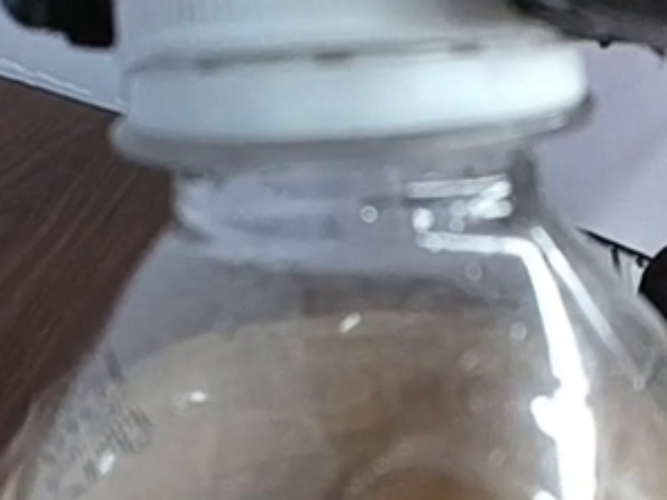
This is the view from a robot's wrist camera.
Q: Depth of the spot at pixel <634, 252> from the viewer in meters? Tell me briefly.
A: Somewhere near 0.747 m.
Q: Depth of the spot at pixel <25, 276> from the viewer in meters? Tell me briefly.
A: Somewhere near 0.501 m.
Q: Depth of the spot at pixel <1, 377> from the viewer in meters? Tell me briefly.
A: Somewhere near 0.426 m.
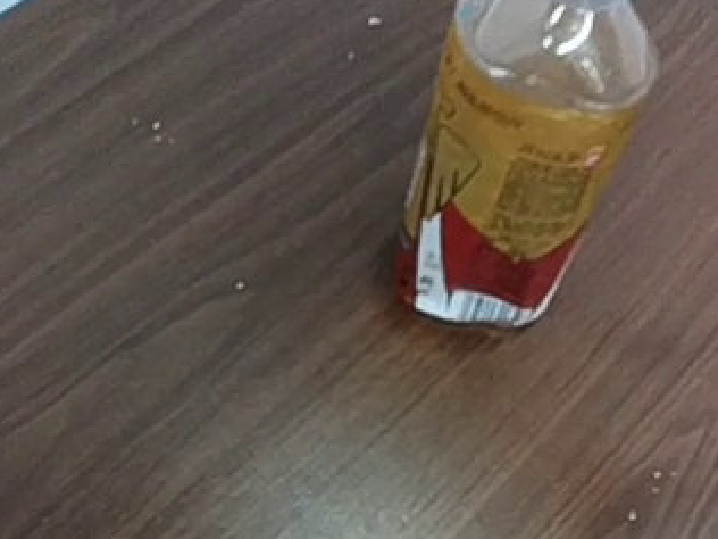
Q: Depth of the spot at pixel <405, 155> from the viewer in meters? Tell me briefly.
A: Somewhere near 0.369 m.
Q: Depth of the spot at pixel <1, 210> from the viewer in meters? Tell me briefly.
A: Somewhere near 0.335 m.
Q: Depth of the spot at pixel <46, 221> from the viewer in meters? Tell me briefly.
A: Somewhere near 0.334 m.
